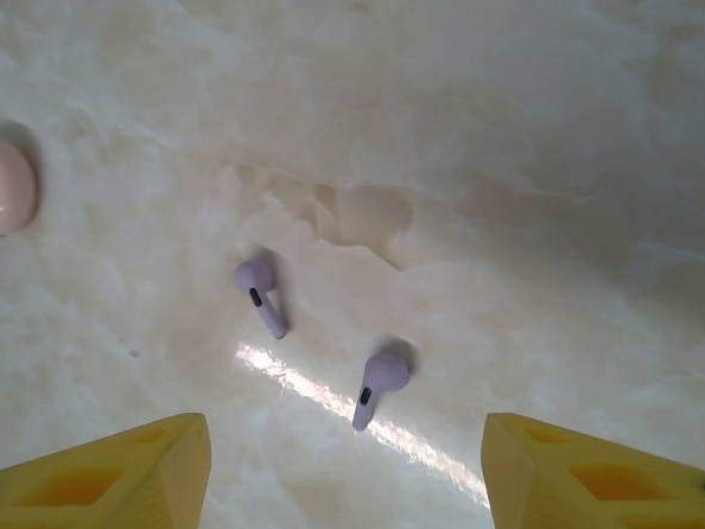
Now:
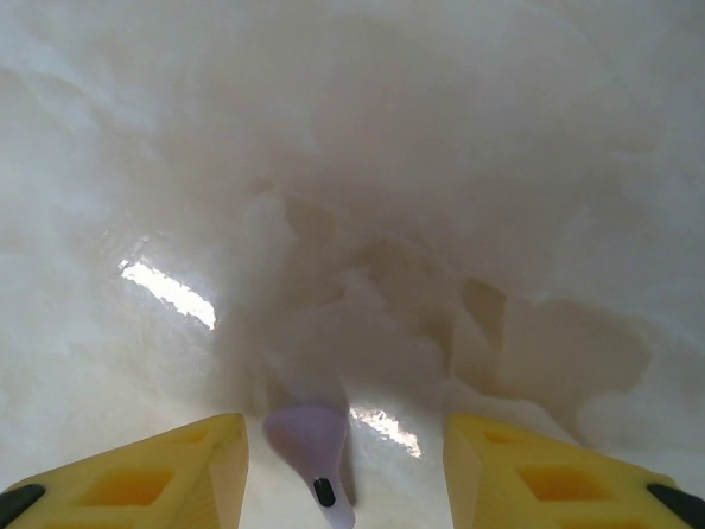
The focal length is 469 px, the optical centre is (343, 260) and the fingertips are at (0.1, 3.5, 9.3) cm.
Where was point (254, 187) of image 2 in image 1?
[222, 164]
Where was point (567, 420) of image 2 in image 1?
[383, 253]
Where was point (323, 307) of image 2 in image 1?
[257, 214]
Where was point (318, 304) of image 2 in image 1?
[255, 213]
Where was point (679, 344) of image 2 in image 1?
[424, 196]
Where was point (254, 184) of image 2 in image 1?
[222, 162]
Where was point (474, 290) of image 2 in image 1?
[320, 189]
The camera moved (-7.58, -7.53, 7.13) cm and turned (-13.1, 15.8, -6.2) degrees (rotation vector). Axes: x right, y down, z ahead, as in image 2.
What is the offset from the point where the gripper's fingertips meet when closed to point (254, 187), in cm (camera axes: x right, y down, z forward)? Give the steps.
Same point in image 1: (222, 164)
Lens distortion: small
Corrected for the turn = (222, 164) rotated by (13.1, -15.8, 6.2) degrees = (71, 0)
Shift in y = 0 - 187 = -187 px
Pixels from centre = 0 - 260 = -260 px
Depth = (focal length · move down - pixels from centre · move ahead) / shift = (469 · (-7.53) - (-260) · 7.13) / (-187) = (-3531.57 - (-1853.8)) / (-187) = -1677.77 / (-187) = 9.0 cm
Right of the camera = (x - centre x) · depth / focal length = (254 - 343) · 9.0 / 469 = -1.7 cm
Down from the camera = (y - centre y) · depth / focal length = (187 - 260) · 9.0 / 469 = -1.4 cm
Offset = (right, down, depth) - fingertips = (-1.7, -1.4, 9.0) - (0.1, 3.5, 9.3) = (-1.8, -4.9, -0.3) cm
Between the fingers? no
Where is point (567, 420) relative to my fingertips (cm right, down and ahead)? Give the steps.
Same point in image 1: (383, 253)
Lens distortion: small
Corrected for the turn = (383, 253) rotated by (13.1, -15.8, 6.2) degrees = (258, 139)
Shift in x = 258 - 567 = -309 px
Pixels from centre = 258 - 343 = -85 px
Depth = (focal length · move right - pixels from centre · move ahead) / shift = (469 · (-7.58) - (-85) · 7.13) / (-309) = (-3555.02 - (-606.05)) / (-309) = -2948.97 / (-309) = 9.5 cm
Right of the camera = (x - centre x) · depth / focal length = (567 - 343) · 9.5 / 469 = 4.5 cm
Down from the camera = (y - centre y) · depth / focal length = (420 - 260) · 9.5 / 469 = 3.2 cm
Offset = (right, down, depth) - fingertips = (4.5, 3.2, 9.5) - (0.1, 3.5, 9.3) = (4.4, -0.3, 0.2) cm
Between the fingers? maybe
